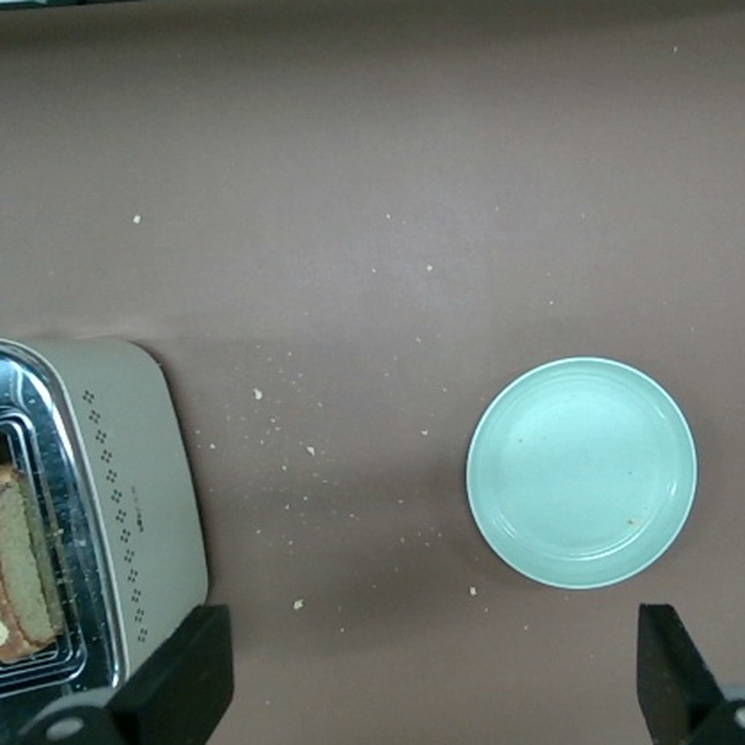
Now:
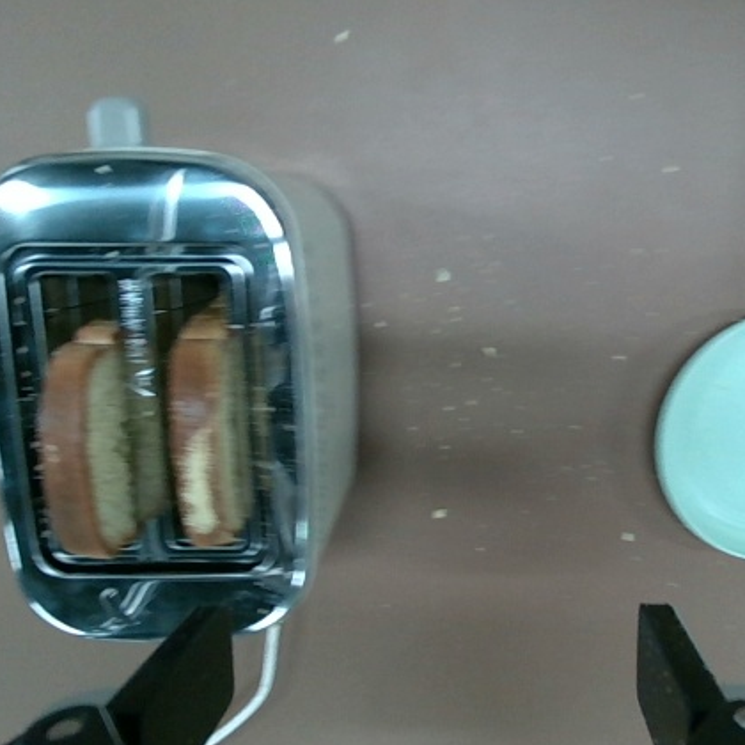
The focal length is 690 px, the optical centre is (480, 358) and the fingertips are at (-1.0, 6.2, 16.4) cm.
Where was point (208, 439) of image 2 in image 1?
out of view
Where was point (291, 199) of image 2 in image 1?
[56, 361]
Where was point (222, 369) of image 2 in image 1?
[3, 505]
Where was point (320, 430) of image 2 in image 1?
[122, 541]
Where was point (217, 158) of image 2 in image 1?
out of view
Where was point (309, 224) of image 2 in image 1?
[90, 376]
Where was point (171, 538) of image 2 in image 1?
out of view
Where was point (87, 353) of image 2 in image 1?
out of view
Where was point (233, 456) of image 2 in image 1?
[36, 578]
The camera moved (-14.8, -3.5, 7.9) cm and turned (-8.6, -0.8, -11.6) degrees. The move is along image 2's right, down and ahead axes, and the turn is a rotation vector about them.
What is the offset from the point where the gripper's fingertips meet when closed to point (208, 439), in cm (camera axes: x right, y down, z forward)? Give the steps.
Match in image 1: out of view, so can't triangulate
Depth ≈ 29.0 cm
Right of the camera = (x - centre x) × depth / focal length = (208 - 480) × 29.0 / 690 = -11.4 cm
Down from the camera = (y - centre y) × depth / focal length = (439 - 358) × 29.0 / 690 = 3.4 cm
Offset = (right, down, depth) - fingertips = (-11.4, 3.4, 29.0) - (-1.0, 6.2, 16.4) = (-10.4, -2.8, 12.6) cm
Between the fingers? no
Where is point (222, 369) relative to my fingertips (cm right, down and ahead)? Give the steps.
Match in image 1: (3, 505)
Lens distortion: small
Corrected for the turn = (3, 505) rotated by (8.6, 0.8, 11.6) degrees = (13, 304)
Parallax in x = 13 - 222 = -209 px
Pixels from centre = 13 - 480 = -467 px
Depth = (focal length × move right - pixels from centre × move ahead) / parallax = (690 × (-14.8) - (-467) × 7.9) / (-209) = (-10212 - (-3689.3)) / (-209) = -6522.7 / (-209) = 31.2 cm
Right of the camera = (x - centre x) × depth / focal length = (222 - 480) × 31.2 / 690 = -11.7 cm
Down from the camera = (y - centre y) × depth / focal length = (369 - 358) × 31.2 / 690 = 0.5 cm
Offset = (right, down, depth) - fingertips = (-11.7, 0.5, 31.2) - (-1.0, 6.2, 16.4) = (-10.7, -5.7, 14.8) cm
Between the fingers? no
